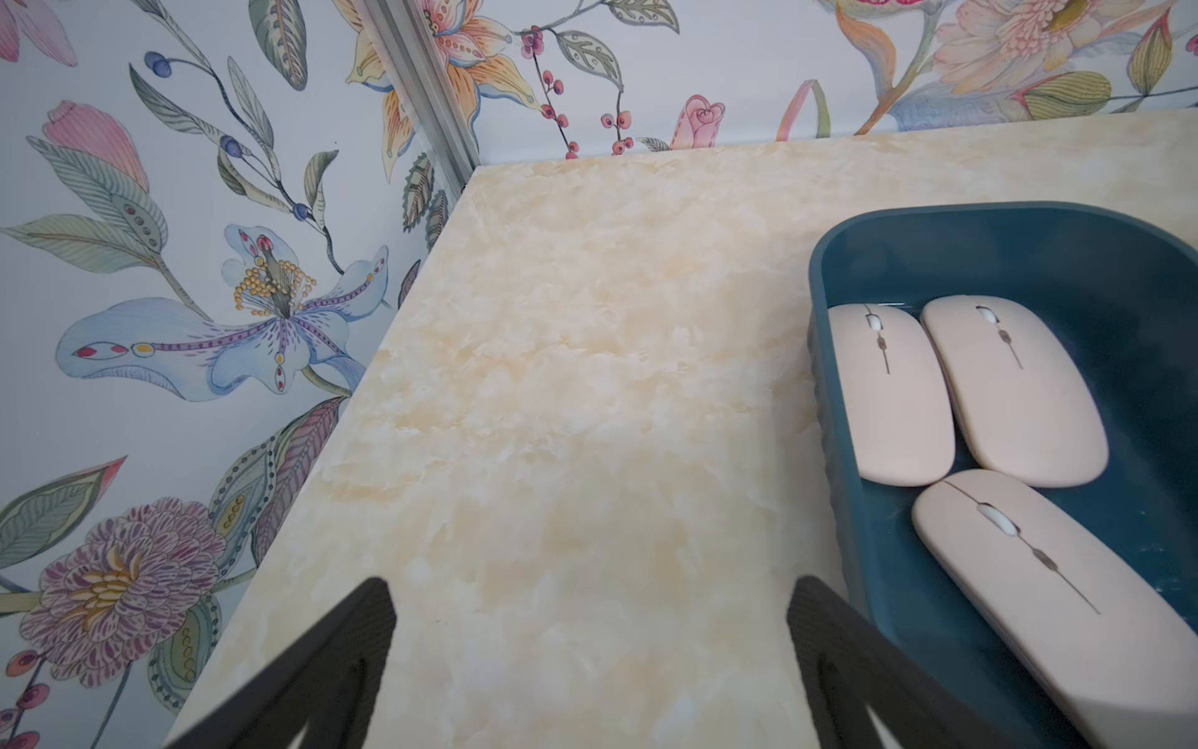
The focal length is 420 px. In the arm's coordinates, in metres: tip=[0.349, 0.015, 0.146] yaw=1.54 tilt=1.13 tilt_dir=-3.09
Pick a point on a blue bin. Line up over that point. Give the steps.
Blue bin: pixel (1083, 263)
Going straight down, the gripper lands at: (642, 658)
Offset right in the picture: about 0.251 m
Offset up in the picture: about 0.159 m
Picture right, in the arm's axes = (cos(yaw), sin(yaw)) = (cos(1.54), sin(1.54)) = (0.031, 1.000)
Picture up, in the arm's axes = (-sin(yaw), cos(yaw)) = (-1.000, 0.031)
Move = offset right * picture right + offset up * picture up = 0.251 * (0.031, 1.000) + 0.159 * (-1.000, 0.031) = (-0.151, 0.256) m
New position = tip + move = (0.349, 0.015) + (-0.151, 0.256) = (0.198, 0.271) m
Distance to move = sqrt((-0.151)^2 + 0.256^2) = 0.297 m
Lined up before moving (within 0.02 m)? 0.297 >= 0.02, so no
